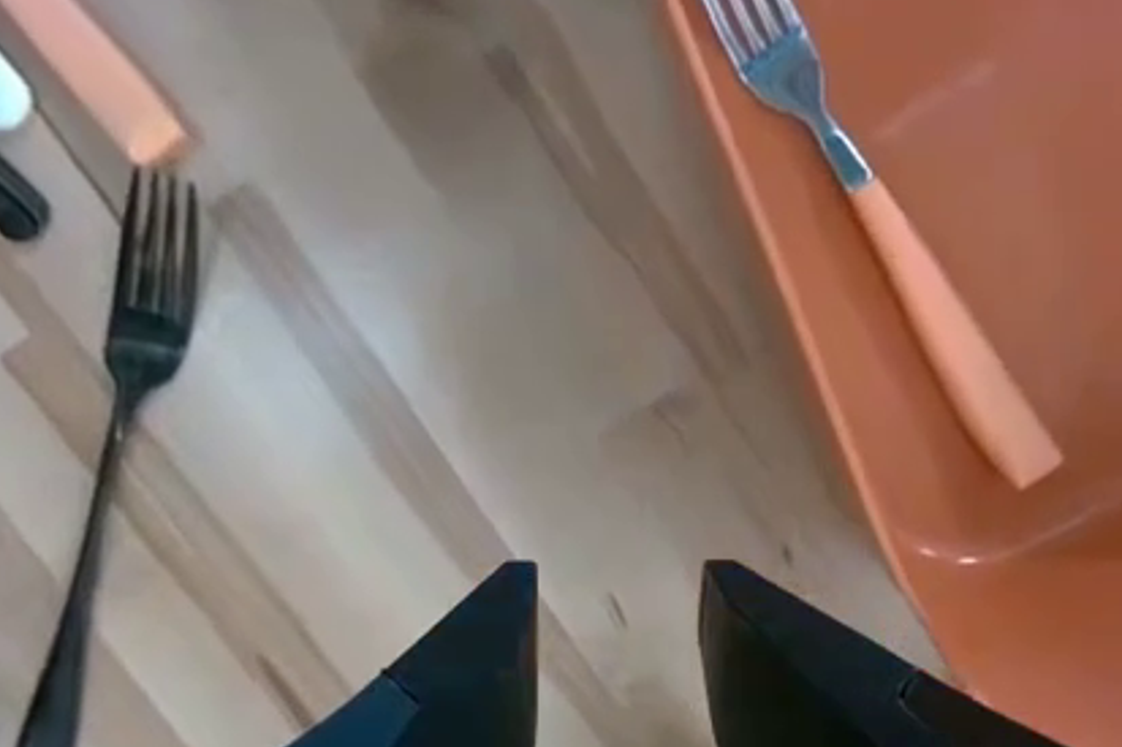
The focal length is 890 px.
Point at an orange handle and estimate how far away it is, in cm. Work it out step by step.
Location: (998, 416)
Edges: (852, 193), (1039, 479)
Span in pixels = sqrt((1039 - 852)^2 + (479 - 193)^2) = 342 px
Actual span ≈ 11.0 cm
Depth = focal length * actual span / span in pixels = 890 * 11.0 / 342 = 28.6 cm
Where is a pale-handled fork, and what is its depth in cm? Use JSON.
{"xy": [786, 93], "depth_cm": 27.0}
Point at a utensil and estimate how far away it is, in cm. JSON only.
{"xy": [158, 234], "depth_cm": 27.5}
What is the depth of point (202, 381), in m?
0.284
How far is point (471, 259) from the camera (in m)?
0.281
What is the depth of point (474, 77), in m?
0.273
